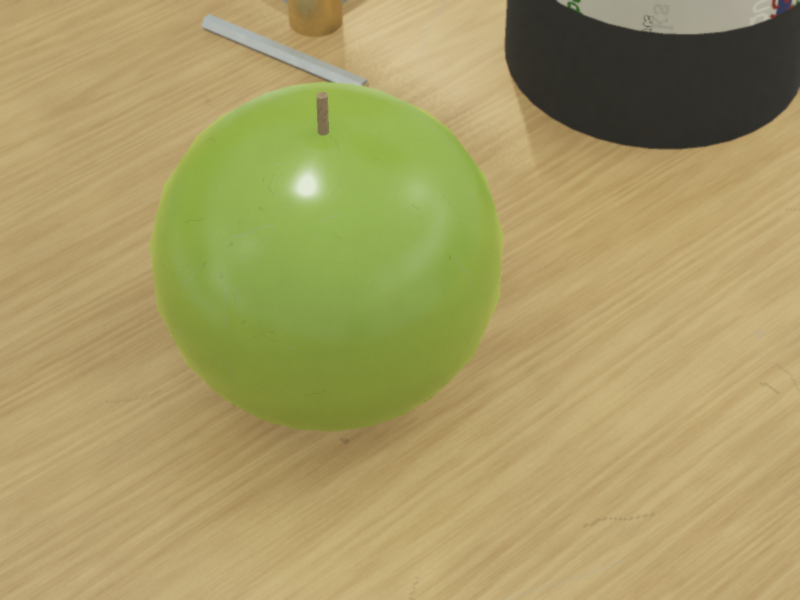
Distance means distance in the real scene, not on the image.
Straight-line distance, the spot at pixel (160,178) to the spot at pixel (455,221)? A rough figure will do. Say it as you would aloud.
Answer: Thirteen centimetres.
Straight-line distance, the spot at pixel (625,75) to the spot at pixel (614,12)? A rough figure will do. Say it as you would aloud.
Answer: Two centimetres.
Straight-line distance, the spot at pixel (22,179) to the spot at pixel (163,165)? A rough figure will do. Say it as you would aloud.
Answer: Four centimetres.
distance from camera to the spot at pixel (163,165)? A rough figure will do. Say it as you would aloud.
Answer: Fifty-one centimetres.
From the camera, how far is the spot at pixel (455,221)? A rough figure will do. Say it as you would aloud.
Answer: Forty-one centimetres.
